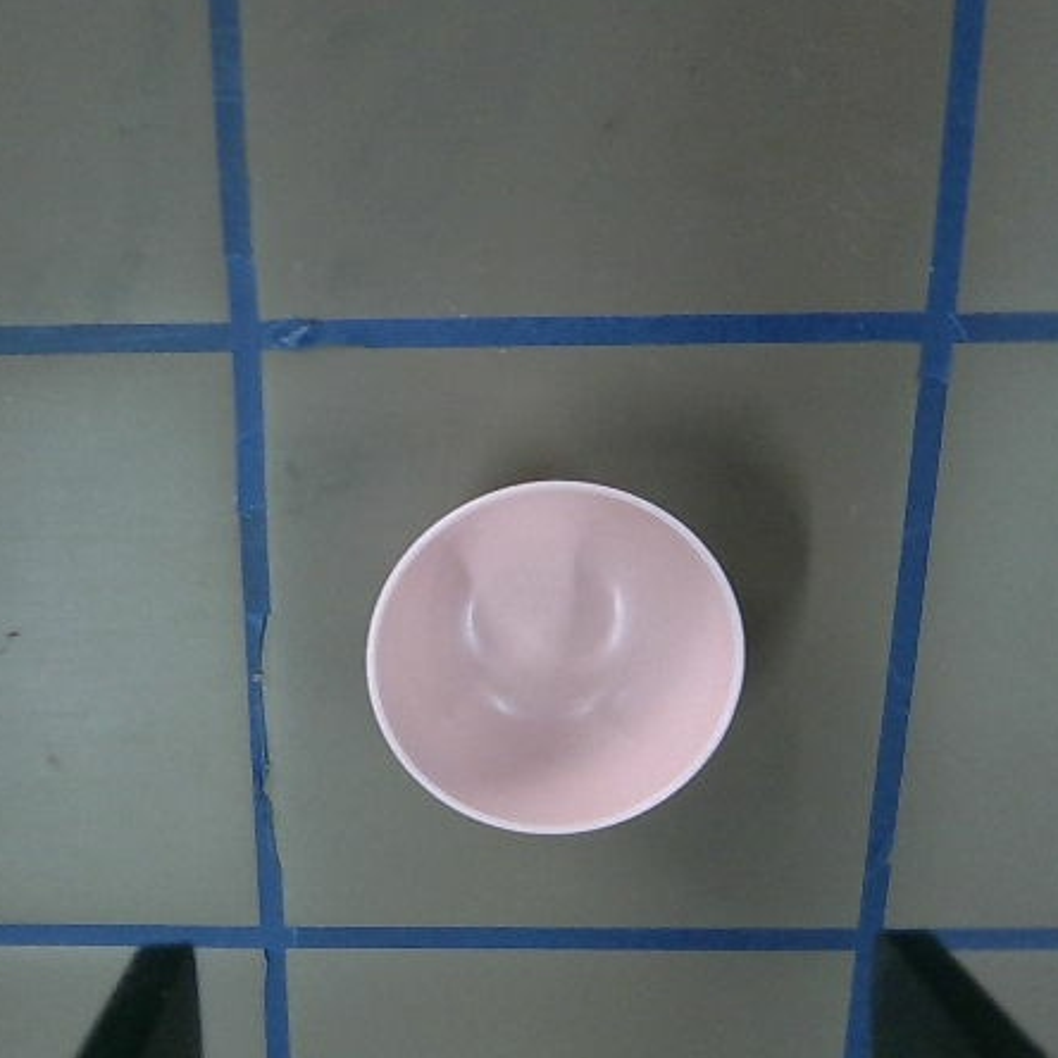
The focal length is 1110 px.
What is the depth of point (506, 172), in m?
0.361
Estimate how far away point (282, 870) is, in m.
0.433
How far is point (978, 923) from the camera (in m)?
0.429
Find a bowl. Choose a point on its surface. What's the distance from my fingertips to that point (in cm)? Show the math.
Where the fingertips would meet: pixel (528, 964), depth ≈ 16.0 cm
Bowl: pixel (554, 639), depth ≈ 39.9 cm
Forward = object depth - fingertip depth = 39.9 - 16.0 = 23.9 cm
Right of the fingertips ≈ 2.7 cm
Down from the fingertips ≈ -3.1 cm
Total distance = √(forward² + right² + down²) = √(23.9² + 2.7² + (-3.1)²) = 24.3 cm
